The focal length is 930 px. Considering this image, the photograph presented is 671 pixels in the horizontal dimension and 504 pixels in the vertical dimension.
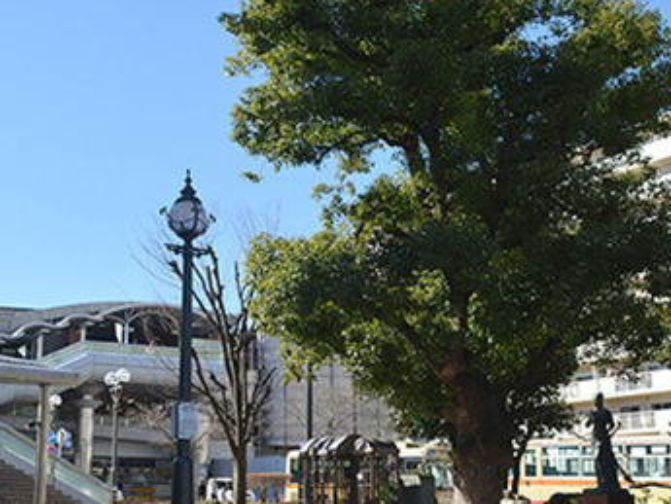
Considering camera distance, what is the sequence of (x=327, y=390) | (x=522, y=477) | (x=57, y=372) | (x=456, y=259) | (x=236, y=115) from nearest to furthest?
(x=456, y=259) → (x=236, y=115) → (x=57, y=372) → (x=522, y=477) → (x=327, y=390)

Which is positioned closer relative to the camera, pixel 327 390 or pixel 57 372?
pixel 57 372

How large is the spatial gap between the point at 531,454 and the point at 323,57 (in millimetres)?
37343

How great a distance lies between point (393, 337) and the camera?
14.8 meters

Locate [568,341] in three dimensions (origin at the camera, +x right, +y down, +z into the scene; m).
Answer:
(3.45, 1.34, 14.11)

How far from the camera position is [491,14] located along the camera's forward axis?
14359 mm

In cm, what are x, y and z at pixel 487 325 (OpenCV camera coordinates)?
(204, 101, 1278)

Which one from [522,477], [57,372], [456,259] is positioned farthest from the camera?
[522,477]

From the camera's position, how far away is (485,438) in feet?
46.9

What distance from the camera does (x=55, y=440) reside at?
36477mm

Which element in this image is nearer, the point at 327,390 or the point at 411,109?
the point at 411,109

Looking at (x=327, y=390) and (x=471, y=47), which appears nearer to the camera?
(x=471, y=47)

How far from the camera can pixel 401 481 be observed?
2622 centimetres

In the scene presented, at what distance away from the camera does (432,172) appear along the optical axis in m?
14.8

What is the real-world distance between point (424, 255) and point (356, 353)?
2.57 meters

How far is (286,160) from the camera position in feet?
49.1

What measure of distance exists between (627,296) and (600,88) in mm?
3025

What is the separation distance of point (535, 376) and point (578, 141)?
370 cm

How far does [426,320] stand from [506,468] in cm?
301

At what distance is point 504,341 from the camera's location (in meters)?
12.8

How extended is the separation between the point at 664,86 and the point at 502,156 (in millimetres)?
2687

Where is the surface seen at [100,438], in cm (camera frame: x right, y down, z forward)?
(-1732, 1373, 6676)

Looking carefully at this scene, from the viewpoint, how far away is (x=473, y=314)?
13017 mm
